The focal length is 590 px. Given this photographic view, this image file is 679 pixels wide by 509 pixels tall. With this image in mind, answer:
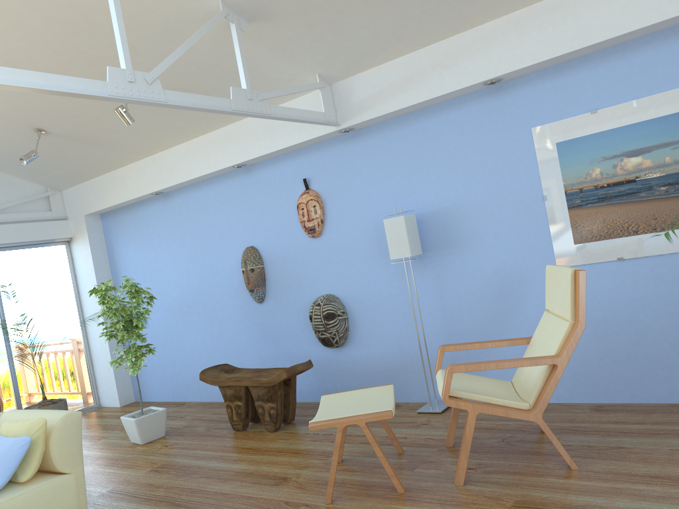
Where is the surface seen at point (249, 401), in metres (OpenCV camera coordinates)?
(-0.72, 1.18, 4.73)

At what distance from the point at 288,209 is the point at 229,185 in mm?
745

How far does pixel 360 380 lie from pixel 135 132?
3.01 meters

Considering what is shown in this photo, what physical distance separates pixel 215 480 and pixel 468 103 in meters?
3.02

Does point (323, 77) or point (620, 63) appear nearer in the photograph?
point (620, 63)

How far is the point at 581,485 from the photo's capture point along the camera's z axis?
108 inches

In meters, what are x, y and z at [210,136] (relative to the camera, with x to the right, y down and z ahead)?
(-1.17, -1.07, 5.33)

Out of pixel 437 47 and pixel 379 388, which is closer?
pixel 379 388

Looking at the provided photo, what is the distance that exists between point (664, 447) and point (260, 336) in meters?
3.49

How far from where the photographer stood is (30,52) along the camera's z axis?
4.26 m

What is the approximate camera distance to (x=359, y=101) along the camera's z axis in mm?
4383

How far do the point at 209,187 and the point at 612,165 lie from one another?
11.8ft

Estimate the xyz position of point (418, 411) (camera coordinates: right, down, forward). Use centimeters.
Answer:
(58, 116, 432)

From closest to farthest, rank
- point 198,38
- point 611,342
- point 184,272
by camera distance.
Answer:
point 198,38 → point 611,342 → point 184,272

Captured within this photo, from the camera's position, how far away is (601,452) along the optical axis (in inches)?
121

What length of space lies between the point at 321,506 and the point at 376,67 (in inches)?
116

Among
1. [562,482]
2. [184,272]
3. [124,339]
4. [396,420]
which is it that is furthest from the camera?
[184,272]

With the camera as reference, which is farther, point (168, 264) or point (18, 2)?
point (168, 264)

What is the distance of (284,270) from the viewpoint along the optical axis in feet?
17.2

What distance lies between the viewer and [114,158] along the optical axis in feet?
19.4

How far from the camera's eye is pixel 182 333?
20.2 ft

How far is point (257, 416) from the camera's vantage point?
4.86m

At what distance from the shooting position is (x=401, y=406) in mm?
4590
